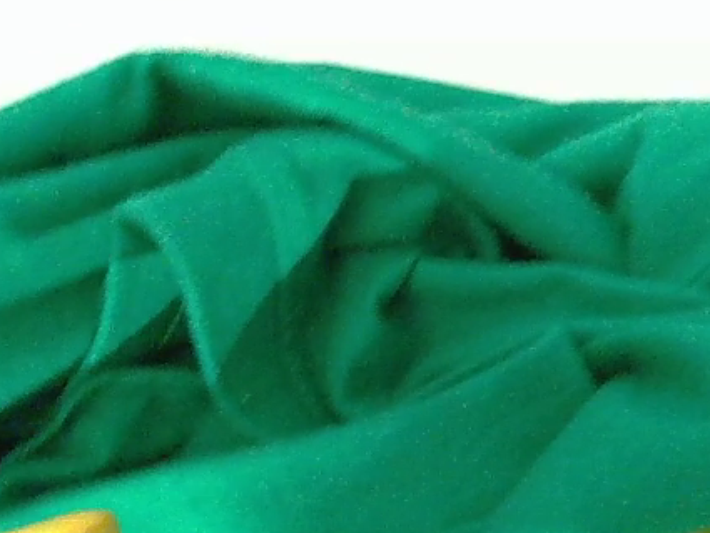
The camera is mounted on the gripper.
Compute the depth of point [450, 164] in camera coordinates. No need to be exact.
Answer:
106 millimeters
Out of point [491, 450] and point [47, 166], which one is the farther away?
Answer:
Point [47, 166]
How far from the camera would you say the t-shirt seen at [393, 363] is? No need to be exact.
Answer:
103 millimeters
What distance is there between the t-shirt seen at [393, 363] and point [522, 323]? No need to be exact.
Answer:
21 millimeters
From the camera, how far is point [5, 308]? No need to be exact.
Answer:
112 millimeters
